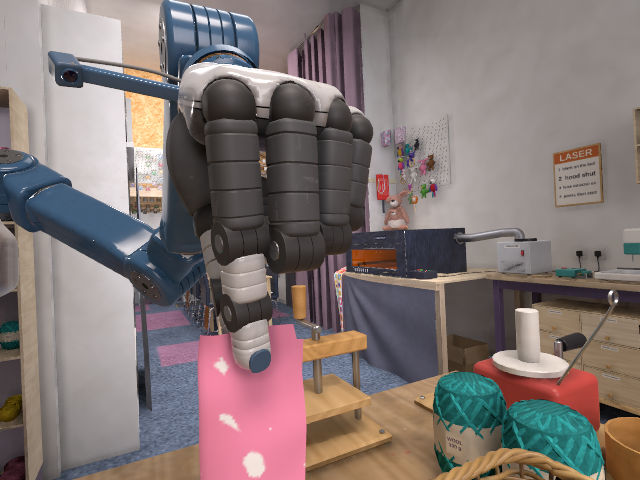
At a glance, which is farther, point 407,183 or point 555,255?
point 407,183

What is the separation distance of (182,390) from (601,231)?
11.107 feet

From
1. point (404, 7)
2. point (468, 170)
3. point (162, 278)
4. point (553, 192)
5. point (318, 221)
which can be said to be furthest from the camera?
point (404, 7)

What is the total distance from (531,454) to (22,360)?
6.645ft

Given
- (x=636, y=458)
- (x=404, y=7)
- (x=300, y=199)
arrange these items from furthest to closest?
(x=404, y=7) → (x=636, y=458) → (x=300, y=199)

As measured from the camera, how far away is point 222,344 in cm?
19.1

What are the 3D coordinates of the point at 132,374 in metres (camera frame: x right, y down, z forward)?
(-1.084, 0.777, 2.086)

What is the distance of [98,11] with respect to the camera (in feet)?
14.037

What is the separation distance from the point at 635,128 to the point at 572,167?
544 mm

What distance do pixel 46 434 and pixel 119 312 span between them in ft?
2.202

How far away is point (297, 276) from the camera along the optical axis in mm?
5176

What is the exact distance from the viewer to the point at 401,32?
433.0 centimetres

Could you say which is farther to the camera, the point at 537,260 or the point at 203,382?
the point at 537,260

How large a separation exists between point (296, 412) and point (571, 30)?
11.537 ft

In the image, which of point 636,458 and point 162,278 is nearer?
point 636,458

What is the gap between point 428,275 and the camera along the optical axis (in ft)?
9.061

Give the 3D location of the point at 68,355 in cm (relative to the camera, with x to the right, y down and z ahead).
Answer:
(-135.9, 62.4, 195.0)

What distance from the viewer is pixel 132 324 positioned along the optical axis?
2092 mm

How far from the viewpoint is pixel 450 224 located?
377.7 cm

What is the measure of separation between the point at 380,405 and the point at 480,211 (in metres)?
3.164

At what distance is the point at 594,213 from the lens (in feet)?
8.502

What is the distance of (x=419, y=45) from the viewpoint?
13.360 feet

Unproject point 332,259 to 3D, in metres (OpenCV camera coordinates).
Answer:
(0.155, 0.242, 4.481)
